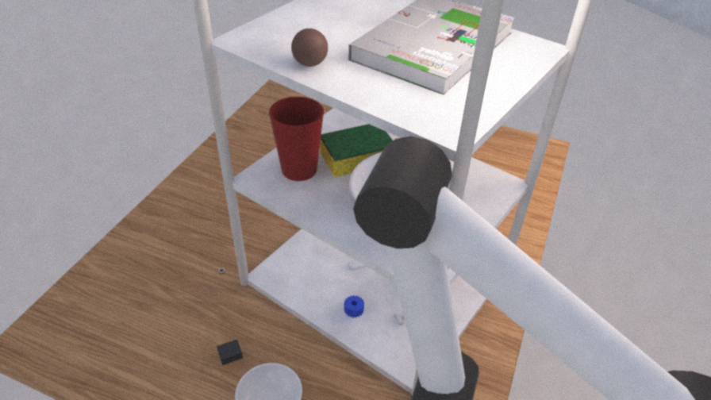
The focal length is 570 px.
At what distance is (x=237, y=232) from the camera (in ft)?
2.821

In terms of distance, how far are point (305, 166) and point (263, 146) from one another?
18.22 inches

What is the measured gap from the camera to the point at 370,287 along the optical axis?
0.931 meters

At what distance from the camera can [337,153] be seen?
794 millimetres

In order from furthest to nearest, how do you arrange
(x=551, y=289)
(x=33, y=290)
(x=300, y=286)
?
(x=33, y=290)
(x=300, y=286)
(x=551, y=289)

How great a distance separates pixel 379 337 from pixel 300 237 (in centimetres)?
24.4

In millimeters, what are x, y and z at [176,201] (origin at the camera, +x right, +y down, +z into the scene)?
(-340, 2, 1089)

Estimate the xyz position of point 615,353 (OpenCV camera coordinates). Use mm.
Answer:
(216, 128, 477)

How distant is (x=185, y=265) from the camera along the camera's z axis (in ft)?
3.188

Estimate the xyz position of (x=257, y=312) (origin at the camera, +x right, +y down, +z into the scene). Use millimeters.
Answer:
(-155, 177, 904)

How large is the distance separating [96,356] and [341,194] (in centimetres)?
43.4

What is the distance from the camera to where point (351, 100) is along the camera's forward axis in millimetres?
576

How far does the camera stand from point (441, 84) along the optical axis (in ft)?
1.918

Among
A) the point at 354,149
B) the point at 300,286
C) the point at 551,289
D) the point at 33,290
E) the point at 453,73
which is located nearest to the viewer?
the point at 551,289

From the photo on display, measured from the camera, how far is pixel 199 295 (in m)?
0.925

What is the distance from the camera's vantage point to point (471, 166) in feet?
2.749

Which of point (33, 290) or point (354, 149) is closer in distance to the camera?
point (354, 149)

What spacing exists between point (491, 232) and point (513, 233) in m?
0.416

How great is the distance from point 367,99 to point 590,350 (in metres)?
0.309

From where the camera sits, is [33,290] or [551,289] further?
[33,290]

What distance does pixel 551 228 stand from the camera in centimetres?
226.2

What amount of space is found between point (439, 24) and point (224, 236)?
55.8 cm

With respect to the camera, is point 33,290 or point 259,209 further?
point 33,290
